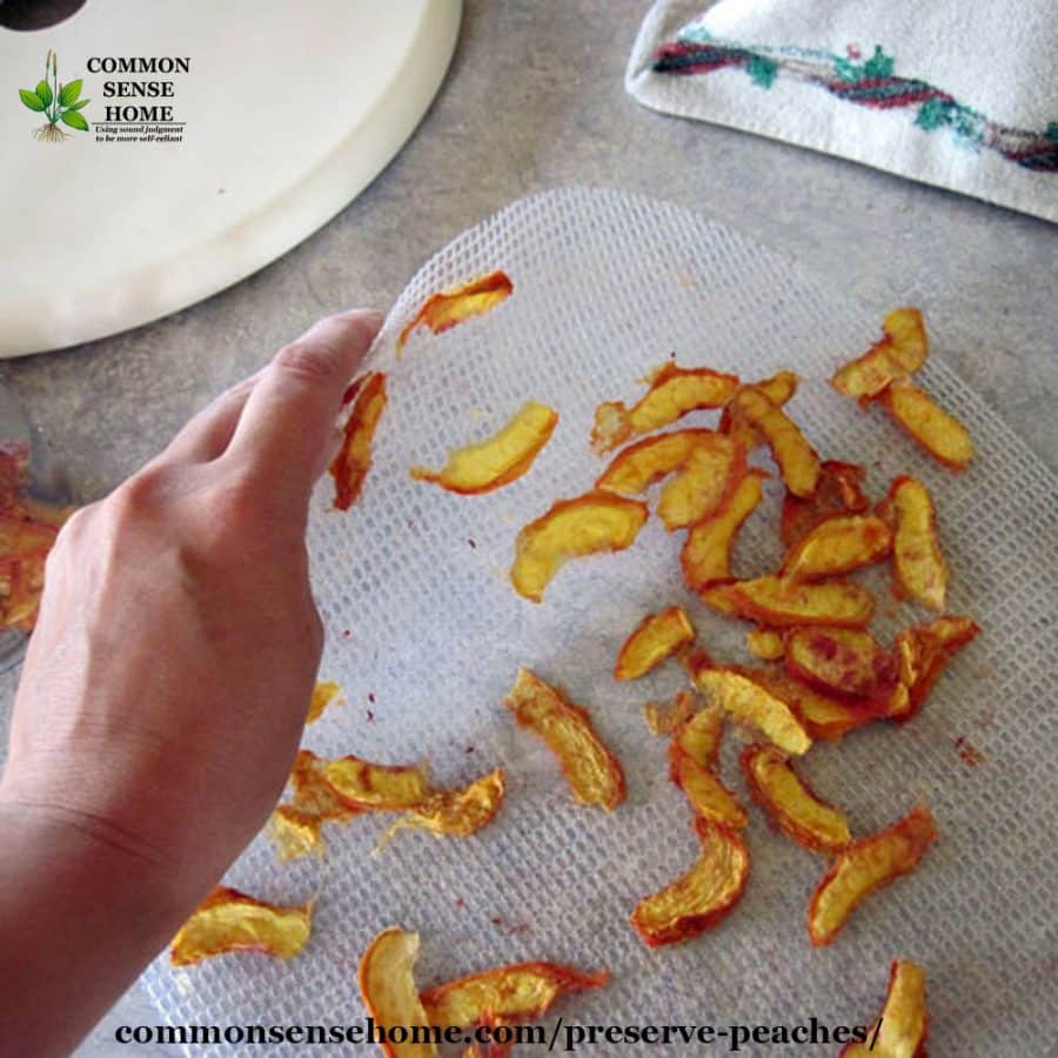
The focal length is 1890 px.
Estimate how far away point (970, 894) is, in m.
0.536
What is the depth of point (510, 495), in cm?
59.1
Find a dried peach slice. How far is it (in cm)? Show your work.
Pixel: (504, 992)
Edges: (424, 1009), (608, 973)
Span in the image = √((608 - 424)² + (1009 - 973)²) = 187 px
Actual span ≈ 5.2 cm
Distance from the camera = focal length × actual span / span in the image = 1890 × 5.2 / 187 = 52.6 cm
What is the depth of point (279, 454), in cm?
51.1
